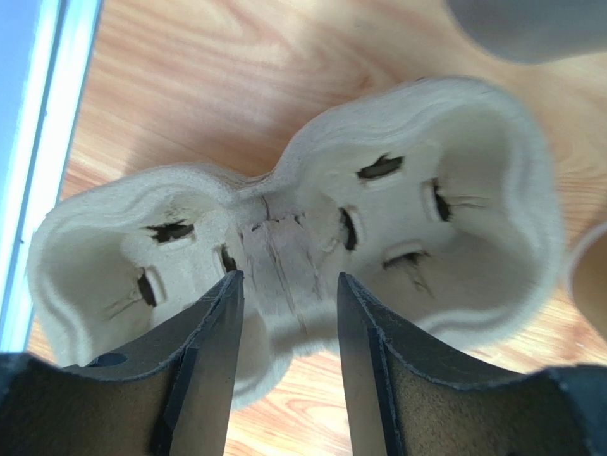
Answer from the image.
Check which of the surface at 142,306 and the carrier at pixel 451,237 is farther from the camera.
the surface at 142,306

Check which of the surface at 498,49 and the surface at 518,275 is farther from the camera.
the surface at 498,49

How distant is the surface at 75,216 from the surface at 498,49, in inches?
8.1 inches

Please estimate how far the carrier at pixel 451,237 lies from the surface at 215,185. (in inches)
4.1 inches

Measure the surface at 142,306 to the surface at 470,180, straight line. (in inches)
6.5 inches

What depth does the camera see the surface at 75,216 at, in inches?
6.5 inches

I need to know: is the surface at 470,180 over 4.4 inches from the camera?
yes

